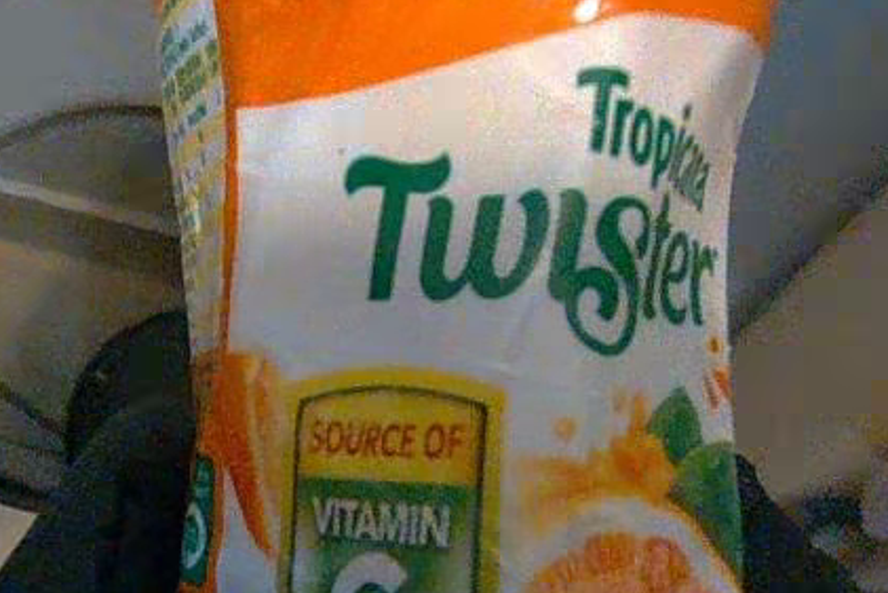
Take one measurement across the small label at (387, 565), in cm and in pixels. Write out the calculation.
True span ≈ 1.4 cm
Opposite edges: (283, 560), (487, 571)
Apparent span = √((487 - 283)² + (571 - 560)²) = 204 px
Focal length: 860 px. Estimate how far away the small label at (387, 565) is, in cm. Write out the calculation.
Depth = focal length × true span / apparent span = 860 × 1.4 / 204 = 5.9 cm
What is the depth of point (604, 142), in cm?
5.9
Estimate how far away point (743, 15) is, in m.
0.065
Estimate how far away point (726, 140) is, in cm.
6.8
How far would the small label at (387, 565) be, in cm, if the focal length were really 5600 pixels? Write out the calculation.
Depth = focal length × true span / apparent span = 5600 × 1.4 / 204 = 38.4 cm
